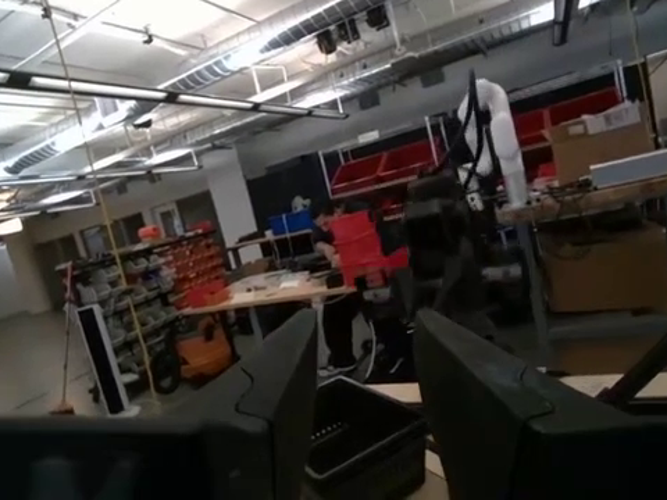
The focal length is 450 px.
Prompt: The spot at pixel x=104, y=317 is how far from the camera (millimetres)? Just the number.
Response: 3603

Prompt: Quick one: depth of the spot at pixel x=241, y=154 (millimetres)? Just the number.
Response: 5517

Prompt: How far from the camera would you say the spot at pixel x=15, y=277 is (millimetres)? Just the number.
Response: 5092

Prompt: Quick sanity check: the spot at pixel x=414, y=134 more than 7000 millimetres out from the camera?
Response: no

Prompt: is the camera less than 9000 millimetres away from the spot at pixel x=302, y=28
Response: yes

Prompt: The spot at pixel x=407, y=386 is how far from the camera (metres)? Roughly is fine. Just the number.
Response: 0.90

